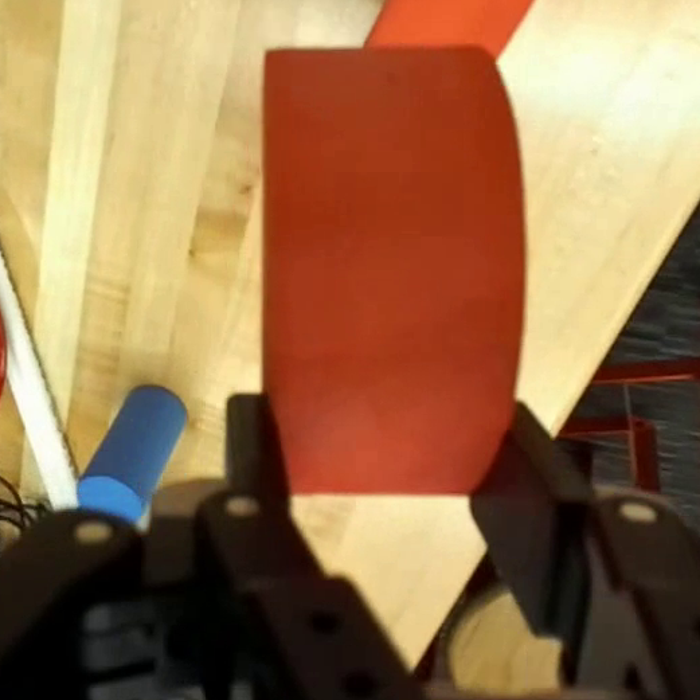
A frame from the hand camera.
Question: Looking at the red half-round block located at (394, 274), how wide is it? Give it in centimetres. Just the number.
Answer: 3.9

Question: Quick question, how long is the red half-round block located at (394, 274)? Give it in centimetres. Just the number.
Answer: 7.4

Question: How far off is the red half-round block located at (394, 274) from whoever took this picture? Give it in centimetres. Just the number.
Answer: 14.9

